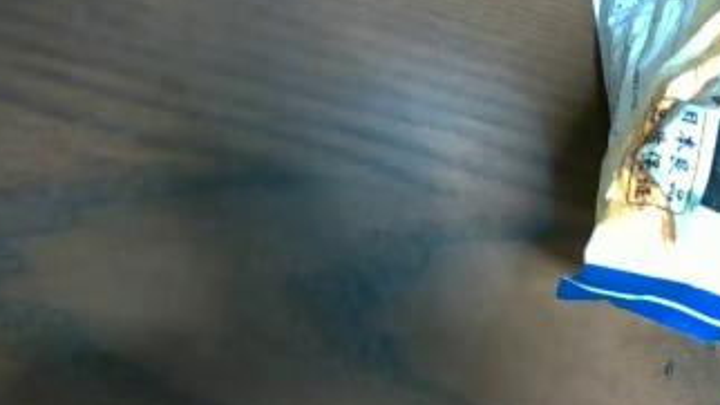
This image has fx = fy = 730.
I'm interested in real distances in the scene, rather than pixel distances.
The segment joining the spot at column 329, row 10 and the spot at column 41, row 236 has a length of 0.102 metres.
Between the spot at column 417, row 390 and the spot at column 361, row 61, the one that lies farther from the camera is the spot at column 361, row 61.
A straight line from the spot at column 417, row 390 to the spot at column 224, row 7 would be 0.120 metres long.
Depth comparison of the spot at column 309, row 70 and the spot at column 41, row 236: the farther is the spot at column 309, row 70.
